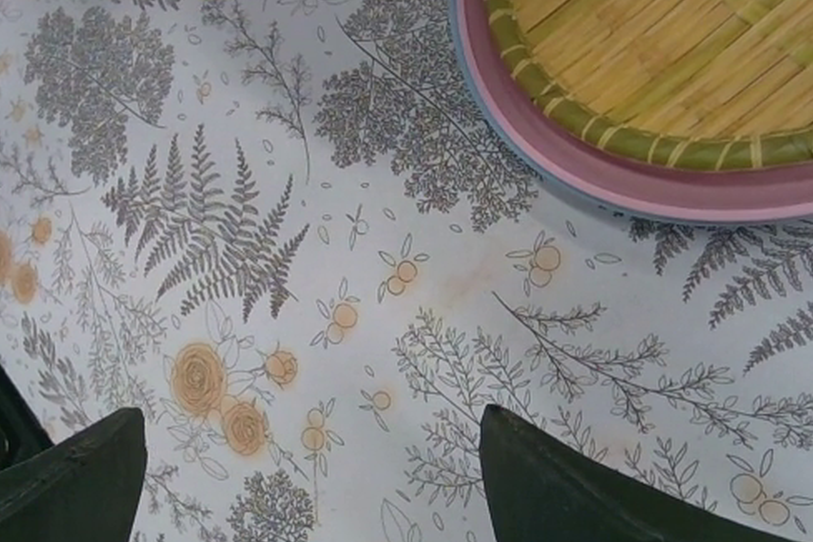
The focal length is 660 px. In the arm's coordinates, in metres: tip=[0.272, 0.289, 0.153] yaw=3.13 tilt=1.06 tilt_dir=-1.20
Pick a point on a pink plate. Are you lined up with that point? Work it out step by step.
Pink plate: at (795, 190)
Spot straight below the gripper: (504, 407)
Offset right in the image: about 0.097 m
Offset up in the image: about 0.063 m
Image right, in the arm's axes = (cos(yaw), sin(yaw)) = (cos(3.13), sin(3.13)) = (-1.000, 0.012)
Image up, in the arm's axes = (-sin(yaw), cos(yaw)) = (-0.012, -1.000)
Move = offset right * image right + offset up * image up = 0.097 * (-1.000, 0.012) + 0.063 * (-0.012, -1.000) = (-0.098, -0.062) m
Goal = tip + move = (0.272, 0.289) + (-0.098, -0.062) = (0.174, 0.227) m
Length of the move = sqrt((-0.098)^2 + (-0.062)^2) = 0.116 m
Lined up (within 0.02 m)? 0.116 >= 0.02, so no
